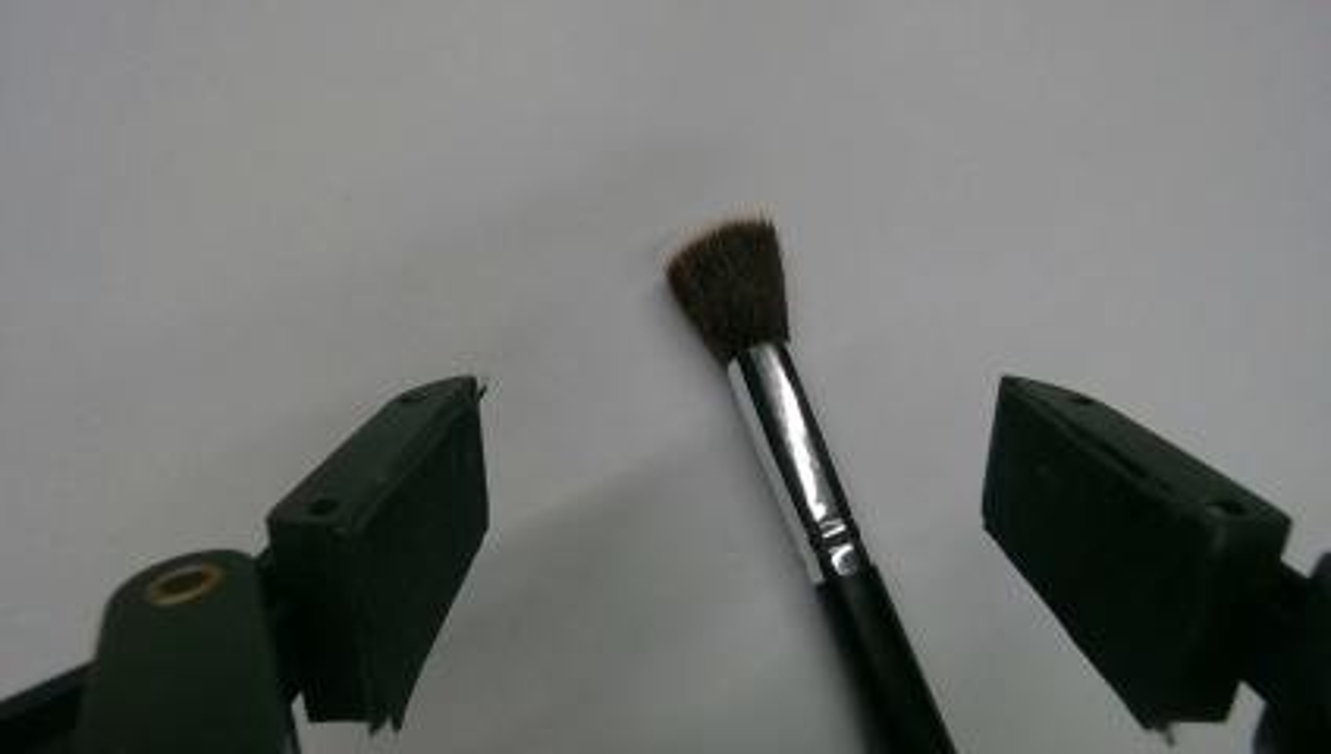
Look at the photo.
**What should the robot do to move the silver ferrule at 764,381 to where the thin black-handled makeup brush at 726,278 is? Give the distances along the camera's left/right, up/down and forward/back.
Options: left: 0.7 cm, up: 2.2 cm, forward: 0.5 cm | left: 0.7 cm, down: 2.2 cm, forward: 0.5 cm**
left: 0.7 cm, up: 2.2 cm, forward: 0.5 cm

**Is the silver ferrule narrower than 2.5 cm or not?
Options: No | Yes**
Yes

